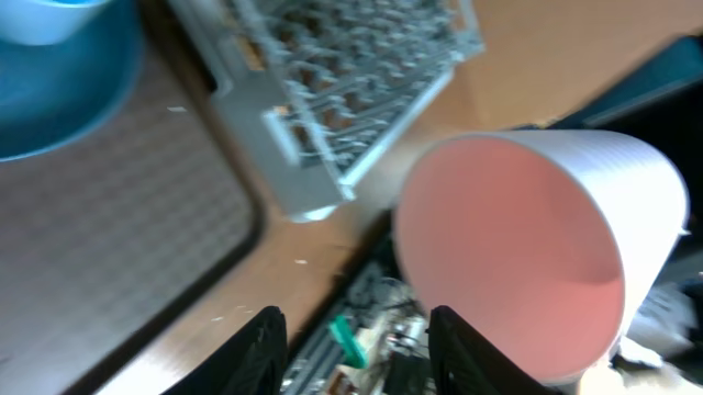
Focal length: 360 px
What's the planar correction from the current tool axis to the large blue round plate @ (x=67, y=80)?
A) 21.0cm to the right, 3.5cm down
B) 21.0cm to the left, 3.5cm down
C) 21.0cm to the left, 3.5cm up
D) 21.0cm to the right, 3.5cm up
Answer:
C) 21.0cm to the left, 3.5cm up
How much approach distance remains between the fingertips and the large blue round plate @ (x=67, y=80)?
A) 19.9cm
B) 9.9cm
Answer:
A) 19.9cm
